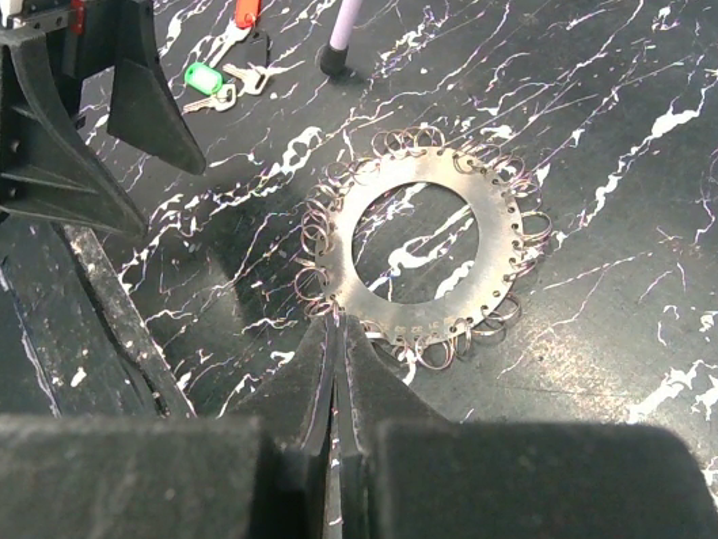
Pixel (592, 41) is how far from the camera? about 0.36 meters
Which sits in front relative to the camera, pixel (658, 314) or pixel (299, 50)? pixel (658, 314)
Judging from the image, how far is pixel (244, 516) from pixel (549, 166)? about 0.35 meters
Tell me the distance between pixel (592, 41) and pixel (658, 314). about 0.19 meters
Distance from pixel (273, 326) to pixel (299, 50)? about 0.24 meters
